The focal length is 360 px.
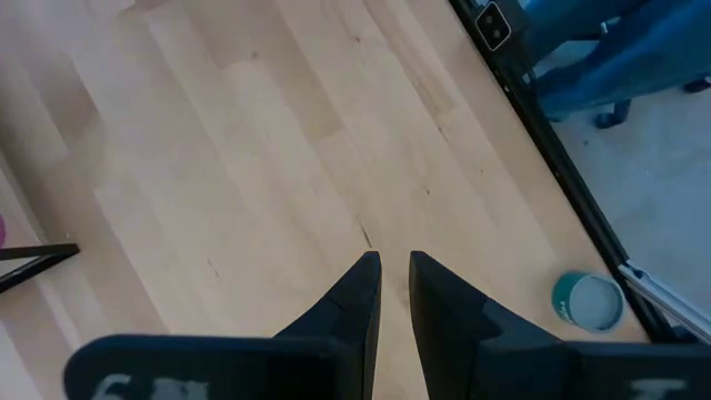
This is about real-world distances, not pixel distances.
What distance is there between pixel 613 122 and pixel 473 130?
3.846 ft

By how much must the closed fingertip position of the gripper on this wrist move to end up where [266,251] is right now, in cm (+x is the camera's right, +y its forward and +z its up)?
(-11.4, 29.3, -3.5)

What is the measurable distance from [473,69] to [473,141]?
3.56 inches

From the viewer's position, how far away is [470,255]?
1.372 ft

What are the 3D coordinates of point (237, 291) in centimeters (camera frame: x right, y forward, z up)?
(-13.5, 39.7, -9.7)

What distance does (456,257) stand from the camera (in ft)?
1.368

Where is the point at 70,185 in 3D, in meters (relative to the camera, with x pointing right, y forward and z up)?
(-0.318, 0.392, 0.021)

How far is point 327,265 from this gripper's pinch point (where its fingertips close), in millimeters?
304

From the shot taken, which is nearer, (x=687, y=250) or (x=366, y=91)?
(x=366, y=91)

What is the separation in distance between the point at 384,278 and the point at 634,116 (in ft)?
4.714

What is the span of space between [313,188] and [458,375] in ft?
1.168

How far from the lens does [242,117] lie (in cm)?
41.2

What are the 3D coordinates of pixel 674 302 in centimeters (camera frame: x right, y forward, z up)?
(34.3, 38.6, -10.7)

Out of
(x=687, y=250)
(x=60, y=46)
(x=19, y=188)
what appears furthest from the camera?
(x=687, y=250)

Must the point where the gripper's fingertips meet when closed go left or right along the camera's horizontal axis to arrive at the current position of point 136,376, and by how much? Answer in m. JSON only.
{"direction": "left", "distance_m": 0.033}

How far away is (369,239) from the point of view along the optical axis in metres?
0.412

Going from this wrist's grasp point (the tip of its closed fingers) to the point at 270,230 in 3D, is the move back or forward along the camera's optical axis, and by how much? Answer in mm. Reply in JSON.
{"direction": "forward", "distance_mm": 295}

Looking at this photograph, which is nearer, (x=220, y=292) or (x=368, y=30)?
(x=220, y=292)

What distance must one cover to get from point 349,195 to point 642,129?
1448mm

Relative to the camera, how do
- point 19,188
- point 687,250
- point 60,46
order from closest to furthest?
1. point 19,188
2. point 60,46
3. point 687,250

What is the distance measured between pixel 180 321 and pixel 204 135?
20.9 centimetres

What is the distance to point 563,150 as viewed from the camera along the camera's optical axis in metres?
0.429

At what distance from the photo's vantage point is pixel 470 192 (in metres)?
0.424

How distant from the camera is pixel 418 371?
40.3cm

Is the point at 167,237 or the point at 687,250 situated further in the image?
the point at 687,250

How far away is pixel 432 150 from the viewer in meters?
0.425

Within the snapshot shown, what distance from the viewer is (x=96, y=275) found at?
0.387 meters
